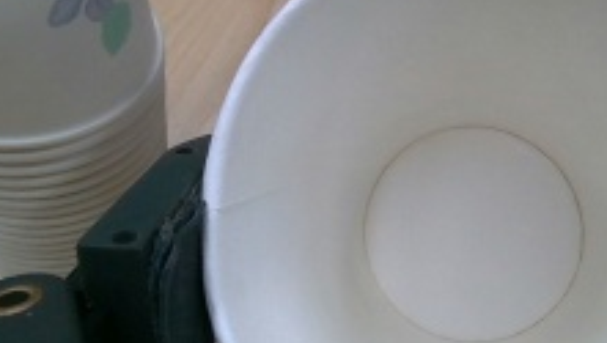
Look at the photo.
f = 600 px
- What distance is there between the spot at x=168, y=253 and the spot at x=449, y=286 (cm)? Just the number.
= 5.9
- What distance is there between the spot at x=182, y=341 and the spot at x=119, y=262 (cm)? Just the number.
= 1.5
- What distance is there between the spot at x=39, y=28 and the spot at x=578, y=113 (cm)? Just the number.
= 11.5
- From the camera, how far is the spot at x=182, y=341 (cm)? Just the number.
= 7.9
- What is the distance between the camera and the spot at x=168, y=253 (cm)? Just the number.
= 7.5
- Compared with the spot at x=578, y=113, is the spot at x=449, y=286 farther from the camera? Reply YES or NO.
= YES
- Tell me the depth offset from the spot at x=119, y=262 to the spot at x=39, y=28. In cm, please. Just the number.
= 7.0
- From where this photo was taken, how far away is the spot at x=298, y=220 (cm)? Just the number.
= 9.6
